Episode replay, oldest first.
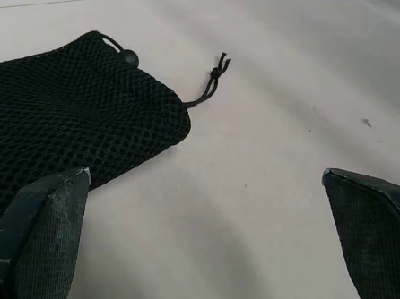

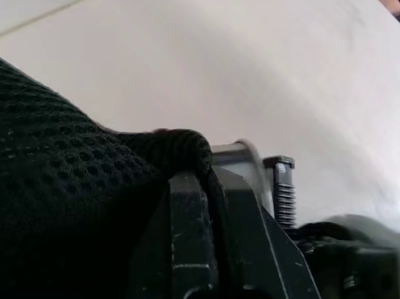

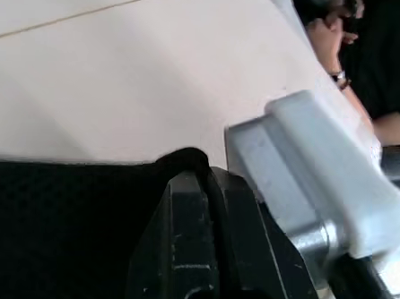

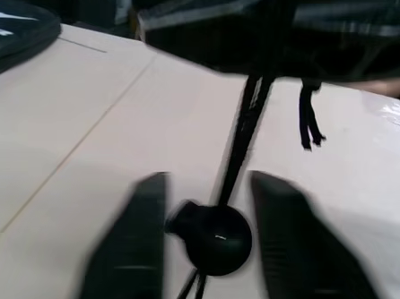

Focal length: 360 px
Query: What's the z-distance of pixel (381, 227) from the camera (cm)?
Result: Roughly 32.0cm.
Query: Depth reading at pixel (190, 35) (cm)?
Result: Roughly 6.9cm.
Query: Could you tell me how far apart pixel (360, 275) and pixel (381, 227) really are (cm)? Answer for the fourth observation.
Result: Roughly 28.6cm.
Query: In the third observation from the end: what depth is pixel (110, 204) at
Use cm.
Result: Roughly 8.7cm.
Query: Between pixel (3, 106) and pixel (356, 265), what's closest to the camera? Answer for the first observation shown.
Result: Pixel (356, 265).
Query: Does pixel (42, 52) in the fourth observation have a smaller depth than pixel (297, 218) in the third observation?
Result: Nope.
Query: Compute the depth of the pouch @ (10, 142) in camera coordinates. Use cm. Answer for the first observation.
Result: Roughly 12.8cm.
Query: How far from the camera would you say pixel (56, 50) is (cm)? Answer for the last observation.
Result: Roughly 52.4cm.
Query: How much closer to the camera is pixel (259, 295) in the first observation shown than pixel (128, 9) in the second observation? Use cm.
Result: 13.2cm.
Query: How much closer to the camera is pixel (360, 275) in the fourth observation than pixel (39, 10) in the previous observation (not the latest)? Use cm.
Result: 18.0cm.
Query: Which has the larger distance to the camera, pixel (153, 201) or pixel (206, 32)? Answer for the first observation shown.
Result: Pixel (206, 32).
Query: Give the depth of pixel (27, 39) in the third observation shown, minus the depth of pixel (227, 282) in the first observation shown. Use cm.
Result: 10.0cm.
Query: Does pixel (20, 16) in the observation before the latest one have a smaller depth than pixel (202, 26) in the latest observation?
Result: Nope.
